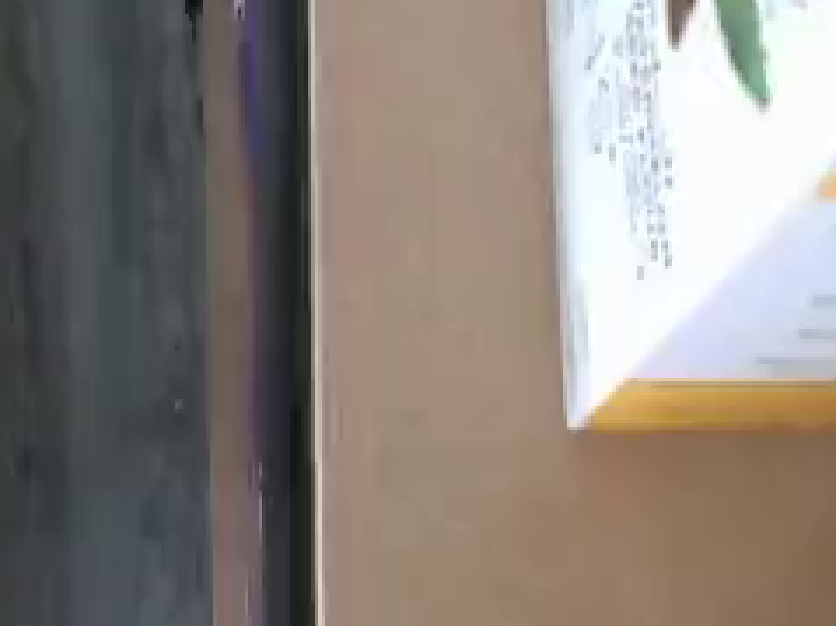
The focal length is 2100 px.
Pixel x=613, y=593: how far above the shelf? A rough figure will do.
0 millimetres
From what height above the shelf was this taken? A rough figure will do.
247 millimetres
